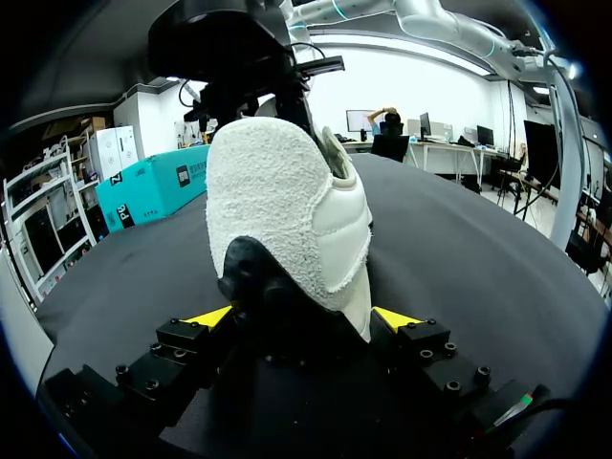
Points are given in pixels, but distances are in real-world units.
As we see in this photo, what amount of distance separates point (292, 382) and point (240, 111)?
0.185 meters

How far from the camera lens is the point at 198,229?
29.4 centimetres

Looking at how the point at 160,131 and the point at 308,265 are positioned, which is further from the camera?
the point at 160,131

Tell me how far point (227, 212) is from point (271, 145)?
0.031 metres

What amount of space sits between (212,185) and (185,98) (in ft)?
13.168

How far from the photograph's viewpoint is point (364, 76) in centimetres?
241.7

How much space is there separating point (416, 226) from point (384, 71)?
3636 millimetres

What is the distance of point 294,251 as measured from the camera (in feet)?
0.246

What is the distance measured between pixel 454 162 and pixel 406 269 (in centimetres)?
426.5

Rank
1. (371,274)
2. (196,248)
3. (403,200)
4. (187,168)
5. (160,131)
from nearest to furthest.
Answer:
(371,274) → (196,248) → (403,200) → (187,168) → (160,131)

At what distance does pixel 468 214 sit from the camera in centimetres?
22.3

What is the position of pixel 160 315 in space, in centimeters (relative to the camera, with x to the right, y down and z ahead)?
(-12.6, 7.0, 13.3)

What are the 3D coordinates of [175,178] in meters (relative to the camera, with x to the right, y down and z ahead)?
(-0.338, -0.147, 0.437)

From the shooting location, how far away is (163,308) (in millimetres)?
140

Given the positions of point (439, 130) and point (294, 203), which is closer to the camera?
point (294, 203)

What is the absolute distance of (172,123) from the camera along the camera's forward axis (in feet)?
8.936

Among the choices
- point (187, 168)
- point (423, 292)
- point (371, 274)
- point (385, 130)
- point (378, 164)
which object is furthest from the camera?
point (385, 130)

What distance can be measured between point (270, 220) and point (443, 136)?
4108 mm

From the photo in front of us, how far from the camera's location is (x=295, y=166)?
73mm

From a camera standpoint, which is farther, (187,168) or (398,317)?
(187,168)

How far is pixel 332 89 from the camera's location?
2543 mm

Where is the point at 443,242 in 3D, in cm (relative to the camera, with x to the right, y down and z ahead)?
(14.6, 0.8, 17.7)

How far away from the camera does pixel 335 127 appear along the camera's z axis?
2833mm
